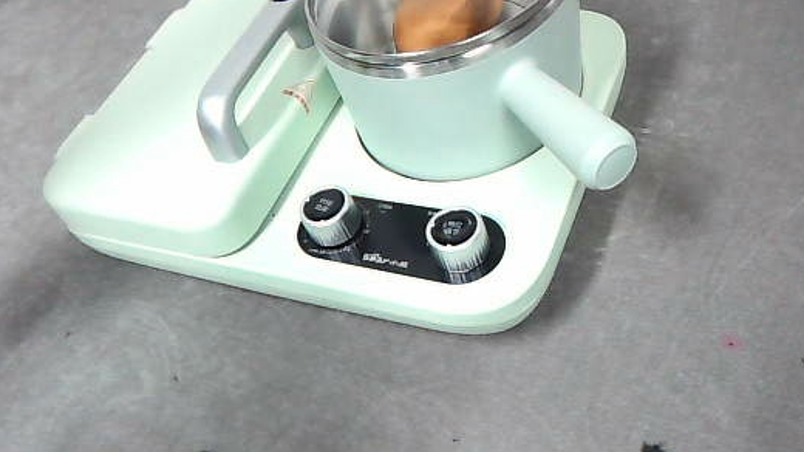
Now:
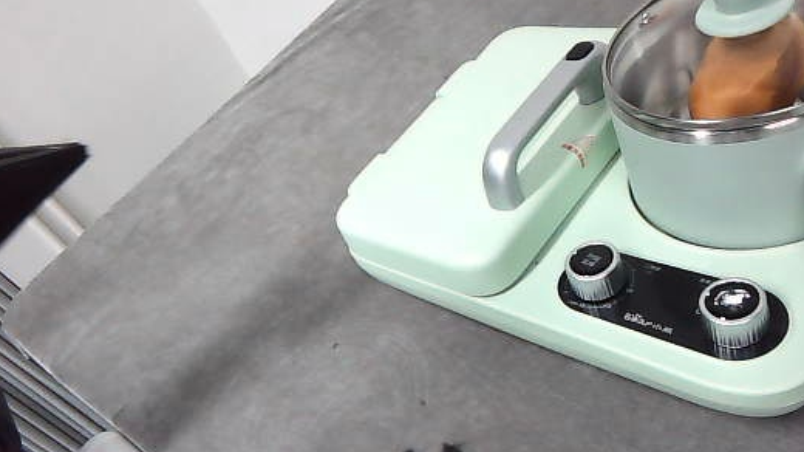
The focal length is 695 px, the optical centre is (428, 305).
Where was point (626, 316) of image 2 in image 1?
[365, 256]
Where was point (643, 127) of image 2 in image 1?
[354, 66]
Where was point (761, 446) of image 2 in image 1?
[499, 360]
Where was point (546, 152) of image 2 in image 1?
[267, 99]
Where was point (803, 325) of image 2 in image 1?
[517, 243]
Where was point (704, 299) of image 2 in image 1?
[430, 230]
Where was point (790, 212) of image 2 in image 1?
[496, 139]
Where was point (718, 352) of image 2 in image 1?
[449, 278]
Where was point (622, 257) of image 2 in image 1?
[354, 199]
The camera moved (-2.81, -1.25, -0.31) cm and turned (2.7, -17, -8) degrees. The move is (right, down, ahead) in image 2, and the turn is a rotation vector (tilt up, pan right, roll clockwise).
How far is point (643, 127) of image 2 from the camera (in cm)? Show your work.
Match in image 1: (354, 66)
Lens distortion: small
Corrected for the turn = (354, 66) rotated by (-2.7, 17, 8) degrees = (593, 104)
Disparity in x = 593 - 643 = -50 px
Pixels from centre = 593 - 428 = 165 px
Depth = (focal length · move right - pixels from centre · move ahead) / disparity = (695 · (-2.81) - 165 · (-0.31)) / (-50) = (-1952.95 - (-51.15)) / (-50) = -1901.8 / (-50) = 38.0 cm
